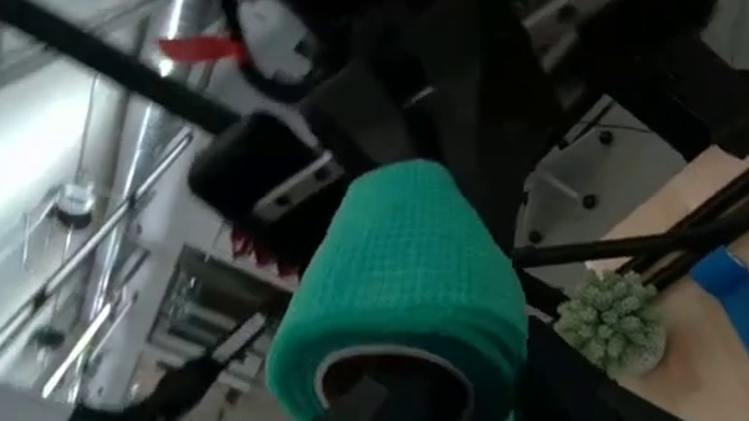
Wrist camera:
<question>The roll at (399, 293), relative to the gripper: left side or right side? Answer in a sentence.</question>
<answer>I'm going with left.</answer>
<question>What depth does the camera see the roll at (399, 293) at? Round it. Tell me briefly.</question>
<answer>About 0.08 m from the camera.</answer>
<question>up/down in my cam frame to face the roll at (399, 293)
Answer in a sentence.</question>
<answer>Go up to aim at the roll at (399, 293).</answer>
